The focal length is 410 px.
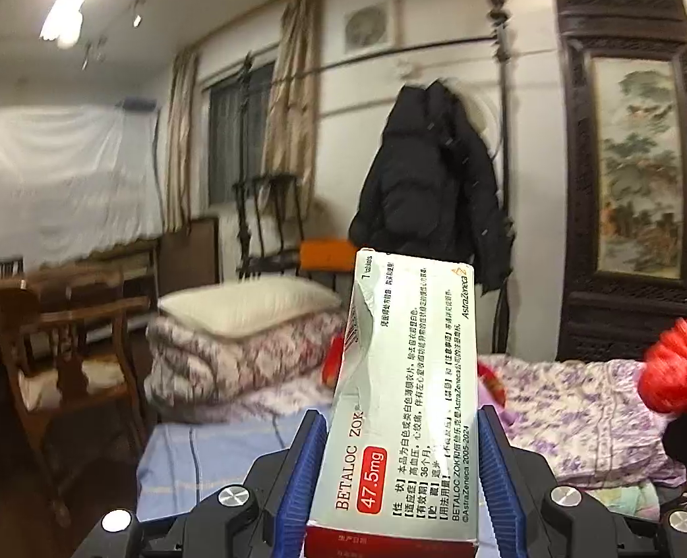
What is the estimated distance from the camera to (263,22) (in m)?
2.364

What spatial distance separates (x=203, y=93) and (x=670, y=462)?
11.748ft

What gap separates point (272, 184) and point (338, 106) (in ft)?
1.890

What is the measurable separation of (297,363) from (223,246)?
66.29 inches

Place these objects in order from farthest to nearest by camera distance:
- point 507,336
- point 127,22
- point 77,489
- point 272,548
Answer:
point 127,22, point 507,336, point 77,489, point 272,548

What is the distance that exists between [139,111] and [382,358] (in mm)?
3786

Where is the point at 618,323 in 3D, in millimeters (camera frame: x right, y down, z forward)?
(1007, 146, 1242)

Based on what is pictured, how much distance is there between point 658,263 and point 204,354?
1.617 metres

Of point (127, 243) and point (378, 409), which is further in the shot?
point (127, 243)

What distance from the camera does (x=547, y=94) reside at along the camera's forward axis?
1503 mm

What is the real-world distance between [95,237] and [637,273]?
349.7 centimetres

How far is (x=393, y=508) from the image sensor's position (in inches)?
3.56

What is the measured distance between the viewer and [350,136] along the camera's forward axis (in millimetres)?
2131

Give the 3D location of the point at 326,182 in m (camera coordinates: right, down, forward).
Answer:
(-0.103, -0.544, 2.258)

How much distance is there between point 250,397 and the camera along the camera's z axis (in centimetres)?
122.2

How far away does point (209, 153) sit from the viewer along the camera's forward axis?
301.3 cm

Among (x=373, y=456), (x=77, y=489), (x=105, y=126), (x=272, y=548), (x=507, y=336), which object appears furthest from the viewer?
(x=105, y=126)

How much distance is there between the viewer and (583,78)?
1260 mm

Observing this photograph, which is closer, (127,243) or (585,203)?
(585,203)

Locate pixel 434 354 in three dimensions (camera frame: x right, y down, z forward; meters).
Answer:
(0.028, 0.023, 0.122)

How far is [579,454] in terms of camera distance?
0.690 meters

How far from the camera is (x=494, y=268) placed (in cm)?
135.4

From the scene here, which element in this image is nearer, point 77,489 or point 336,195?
point 77,489
